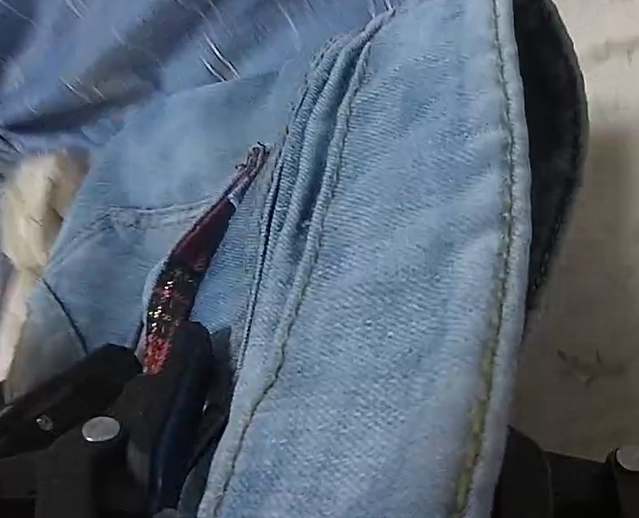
please estimate depth for the point at (389, 321)
3.4 in
please estimate depth for the point at (449, 66)
3.7 in
please estimate depth for the point at (352, 351)
3.4 in
please estimate depth for the point at (334, 65)
4.7 in
please estimate depth for the point at (373, 417)
3.0 in
